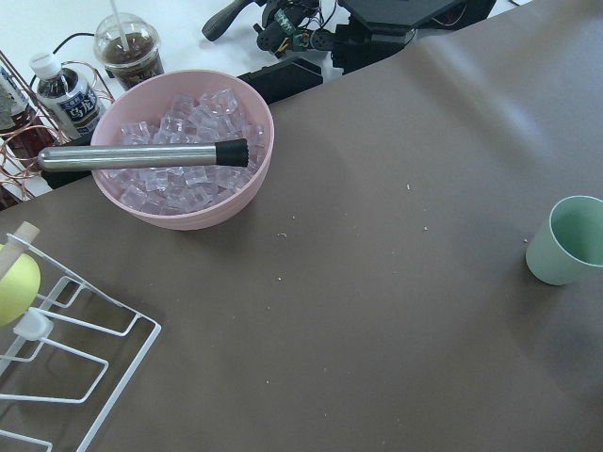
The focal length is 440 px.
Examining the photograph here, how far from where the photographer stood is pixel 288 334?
0.466 meters

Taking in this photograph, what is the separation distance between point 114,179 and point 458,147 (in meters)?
0.420

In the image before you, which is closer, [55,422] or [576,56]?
[55,422]

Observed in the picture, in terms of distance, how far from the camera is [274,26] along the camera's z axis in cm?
75.5

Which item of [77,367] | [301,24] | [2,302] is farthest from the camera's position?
[301,24]

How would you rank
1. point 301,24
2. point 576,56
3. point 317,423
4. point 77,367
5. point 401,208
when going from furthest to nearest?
point 301,24, point 576,56, point 401,208, point 77,367, point 317,423

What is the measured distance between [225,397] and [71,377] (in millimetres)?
165

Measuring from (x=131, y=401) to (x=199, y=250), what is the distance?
0.174 m

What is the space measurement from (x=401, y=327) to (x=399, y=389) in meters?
0.063

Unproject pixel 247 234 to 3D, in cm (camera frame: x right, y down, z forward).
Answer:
(-6.5, 0.6, 52.2)

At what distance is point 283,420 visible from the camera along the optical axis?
1.406ft

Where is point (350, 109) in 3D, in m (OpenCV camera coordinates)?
(0.067, -0.163, 0.602)

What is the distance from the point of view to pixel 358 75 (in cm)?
62.9

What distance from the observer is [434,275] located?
490 mm

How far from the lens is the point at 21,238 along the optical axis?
1.087 ft

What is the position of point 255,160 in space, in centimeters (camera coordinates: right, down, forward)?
(-5.3, -7.9, 50.8)

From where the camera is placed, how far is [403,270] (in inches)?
19.44

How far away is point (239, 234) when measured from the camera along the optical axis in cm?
52.2

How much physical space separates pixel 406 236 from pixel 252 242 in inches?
7.10

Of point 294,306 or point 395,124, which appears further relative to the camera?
point 395,124

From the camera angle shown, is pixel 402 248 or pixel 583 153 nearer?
pixel 402 248

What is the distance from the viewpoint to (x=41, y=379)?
0.455 metres

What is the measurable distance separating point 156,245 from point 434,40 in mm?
495
